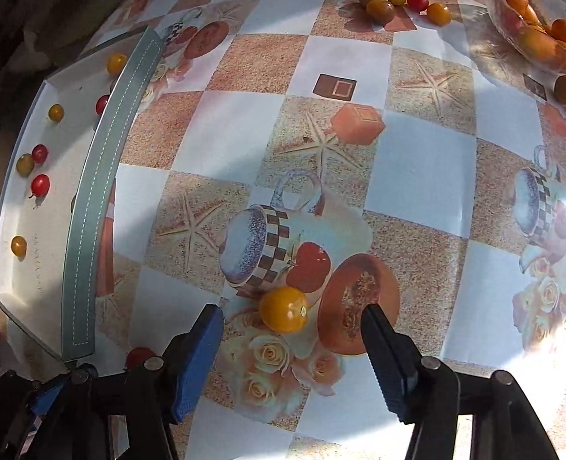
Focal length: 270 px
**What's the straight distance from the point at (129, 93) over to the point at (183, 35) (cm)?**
8.9 cm

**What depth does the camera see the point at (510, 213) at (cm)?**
12.0 cm

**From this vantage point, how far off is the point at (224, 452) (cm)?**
13.0 cm

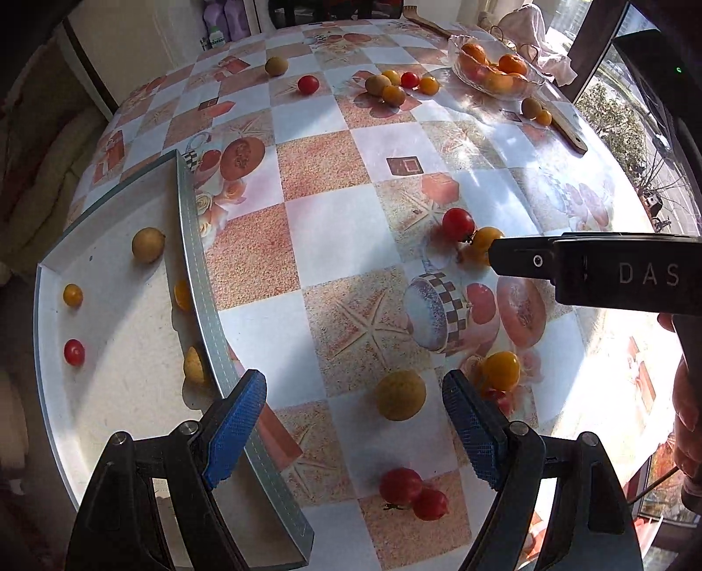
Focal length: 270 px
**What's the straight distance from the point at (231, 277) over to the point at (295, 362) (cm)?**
7.0 cm

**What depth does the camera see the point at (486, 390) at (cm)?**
14.0 cm

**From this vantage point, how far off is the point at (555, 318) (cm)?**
15.7 cm

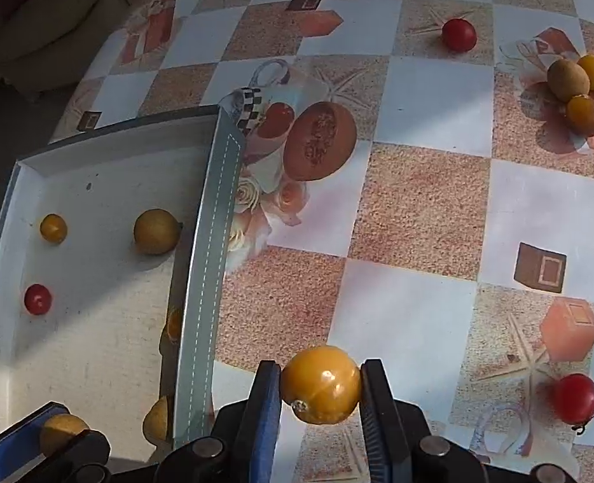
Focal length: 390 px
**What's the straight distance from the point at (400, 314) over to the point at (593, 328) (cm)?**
9.6 cm

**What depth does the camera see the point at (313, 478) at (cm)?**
16.2 cm

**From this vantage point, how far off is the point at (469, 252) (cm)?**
17.2 cm

